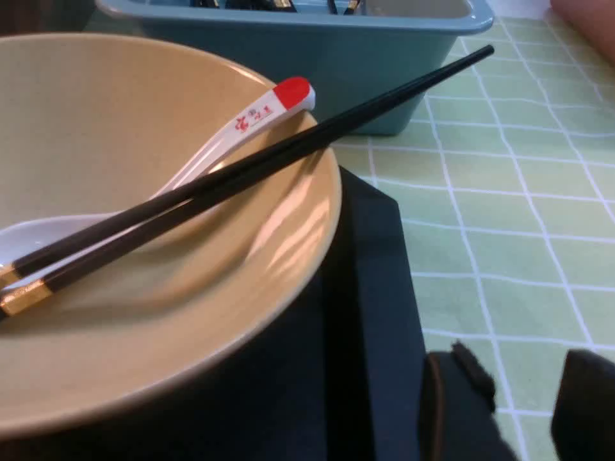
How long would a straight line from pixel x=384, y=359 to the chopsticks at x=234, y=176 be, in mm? 89mm
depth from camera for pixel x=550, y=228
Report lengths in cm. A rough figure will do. 32cm
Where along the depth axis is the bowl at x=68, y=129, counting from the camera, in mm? 254mm
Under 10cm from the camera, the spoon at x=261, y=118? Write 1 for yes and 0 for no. 0
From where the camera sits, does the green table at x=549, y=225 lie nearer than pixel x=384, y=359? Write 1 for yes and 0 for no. 0
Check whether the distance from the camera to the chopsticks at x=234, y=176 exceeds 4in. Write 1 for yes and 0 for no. 1
